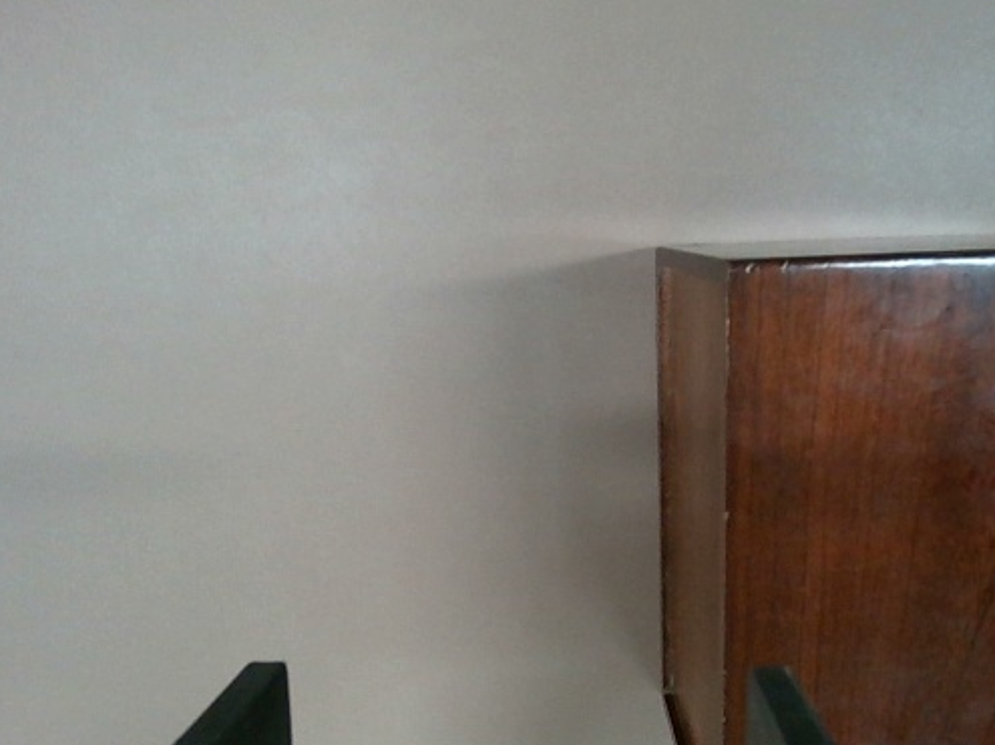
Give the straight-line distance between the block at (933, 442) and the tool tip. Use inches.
10.2
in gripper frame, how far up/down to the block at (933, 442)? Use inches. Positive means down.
-1.3
